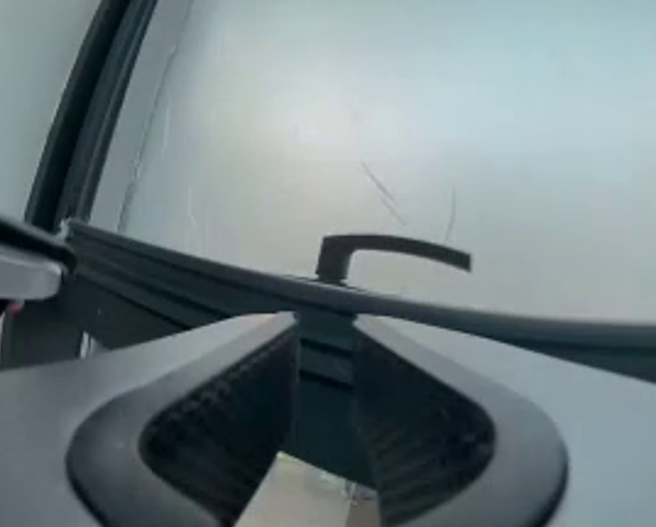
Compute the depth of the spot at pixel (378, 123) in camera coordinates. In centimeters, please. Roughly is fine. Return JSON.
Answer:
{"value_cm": 33}
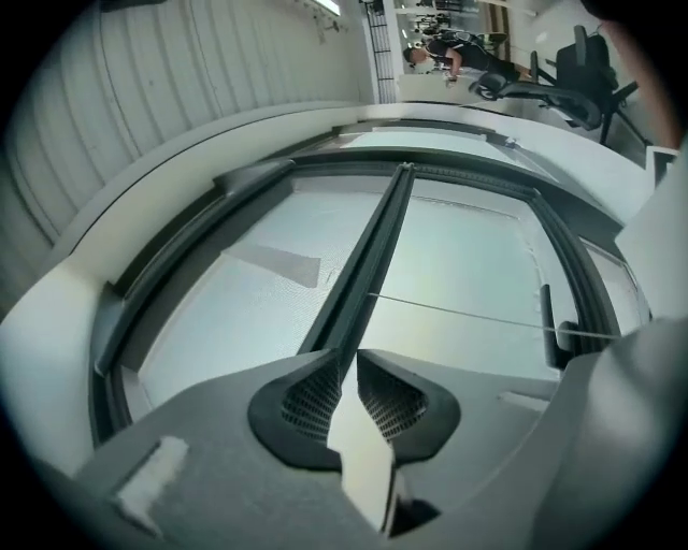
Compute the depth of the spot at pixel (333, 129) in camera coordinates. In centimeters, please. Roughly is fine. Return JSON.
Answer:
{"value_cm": 167}
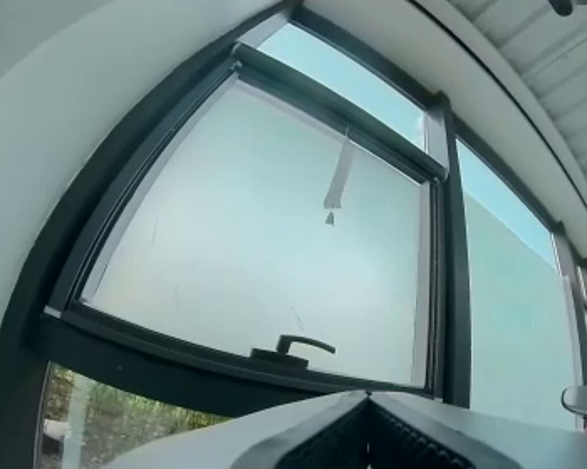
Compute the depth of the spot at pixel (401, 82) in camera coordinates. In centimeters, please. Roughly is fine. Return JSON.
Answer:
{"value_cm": 118}
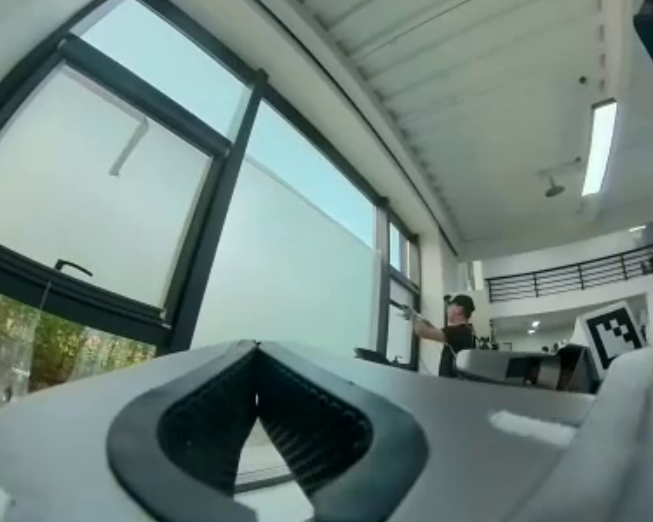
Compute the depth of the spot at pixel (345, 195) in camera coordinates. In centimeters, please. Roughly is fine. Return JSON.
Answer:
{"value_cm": 211}
